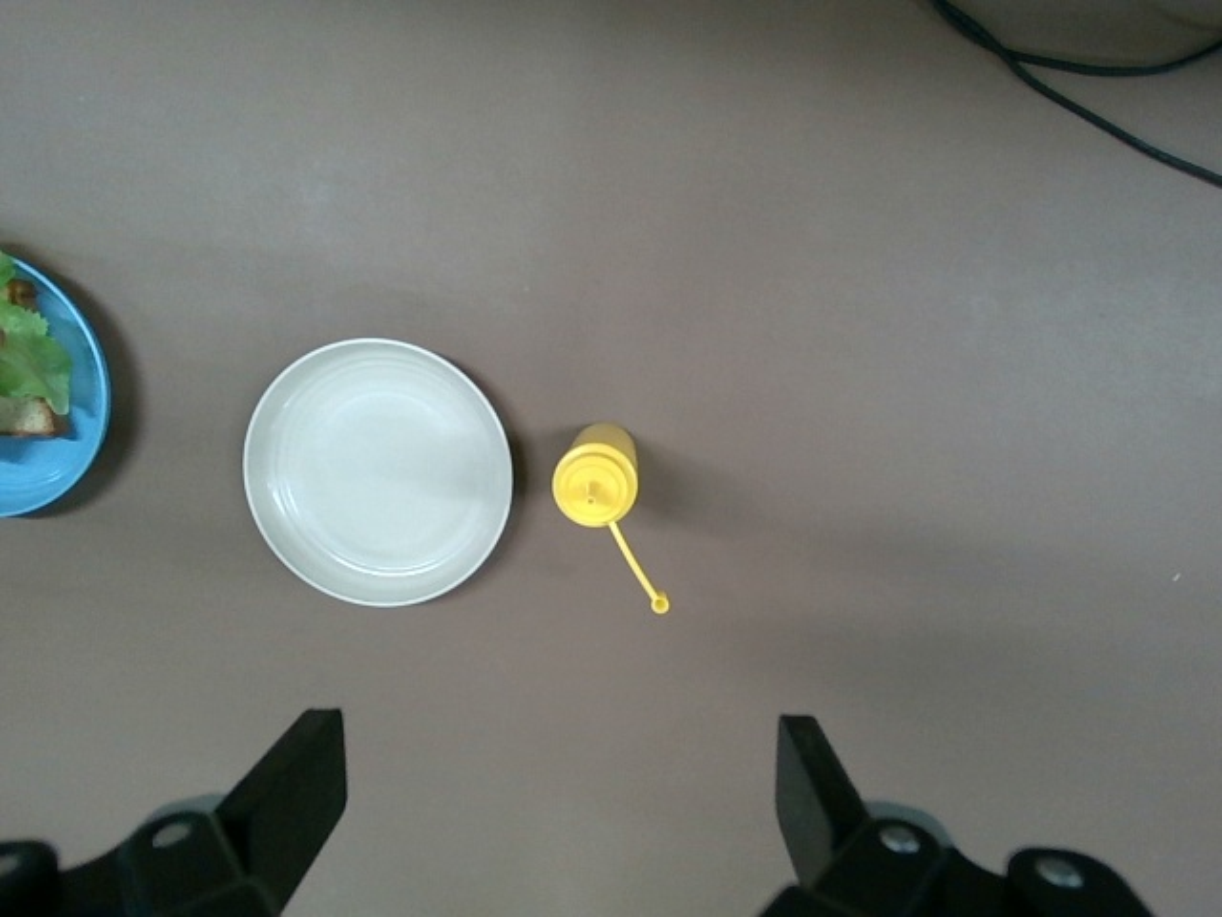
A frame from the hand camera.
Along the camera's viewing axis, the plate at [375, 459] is 55.2 centimeters out.
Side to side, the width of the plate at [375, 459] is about 19.6 centimeters.
